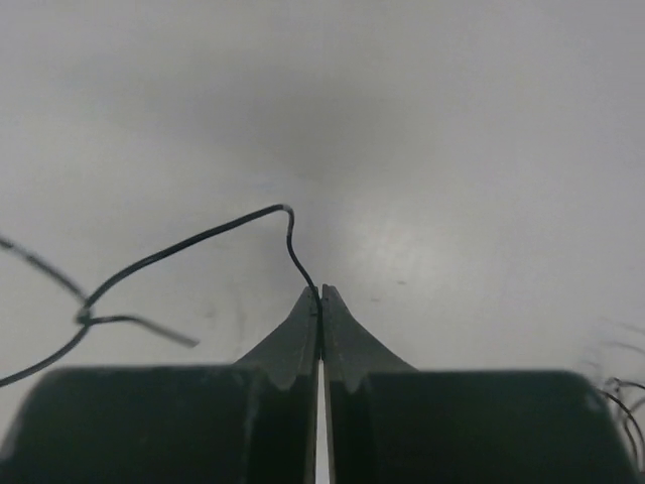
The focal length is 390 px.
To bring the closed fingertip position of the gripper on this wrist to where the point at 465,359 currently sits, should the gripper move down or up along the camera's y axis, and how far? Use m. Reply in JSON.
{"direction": "down", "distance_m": 0.044}

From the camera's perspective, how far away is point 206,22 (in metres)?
0.184

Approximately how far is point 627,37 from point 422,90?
0.106 m

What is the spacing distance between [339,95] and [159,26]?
90mm

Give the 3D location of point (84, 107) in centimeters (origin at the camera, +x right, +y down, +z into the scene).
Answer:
(-11.5, -6.7, 18.6)

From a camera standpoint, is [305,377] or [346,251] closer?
[305,377]

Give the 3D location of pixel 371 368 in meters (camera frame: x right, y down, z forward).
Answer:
(0.009, 0.023, 0.075)

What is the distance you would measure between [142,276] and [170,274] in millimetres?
14

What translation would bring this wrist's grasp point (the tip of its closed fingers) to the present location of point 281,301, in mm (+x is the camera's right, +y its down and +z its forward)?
(-20, 11, 55)

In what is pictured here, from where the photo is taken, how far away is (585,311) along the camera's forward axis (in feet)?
0.701

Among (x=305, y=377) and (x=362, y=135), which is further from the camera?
(x=362, y=135)

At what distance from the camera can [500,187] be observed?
0.662ft

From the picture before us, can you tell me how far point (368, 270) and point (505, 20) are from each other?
140 millimetres

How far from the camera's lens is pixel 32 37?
181mm

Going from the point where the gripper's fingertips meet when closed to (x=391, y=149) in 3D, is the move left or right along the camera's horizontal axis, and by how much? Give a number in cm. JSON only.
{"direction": "right", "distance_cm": 3.5}

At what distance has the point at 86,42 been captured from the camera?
183 mm

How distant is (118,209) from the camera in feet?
0.636

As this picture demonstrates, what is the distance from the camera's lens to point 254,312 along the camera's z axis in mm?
205

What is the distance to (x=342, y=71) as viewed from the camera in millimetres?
190

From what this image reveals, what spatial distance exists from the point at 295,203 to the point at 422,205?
2.55 inches

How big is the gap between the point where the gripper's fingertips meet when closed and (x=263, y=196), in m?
0.070

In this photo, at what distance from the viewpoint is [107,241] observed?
196 mm

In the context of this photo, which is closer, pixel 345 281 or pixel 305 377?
pixel 305 377

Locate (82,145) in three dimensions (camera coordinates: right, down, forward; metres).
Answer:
(-0.117, -0.049, 0.189)

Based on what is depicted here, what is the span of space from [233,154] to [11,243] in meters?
0.119
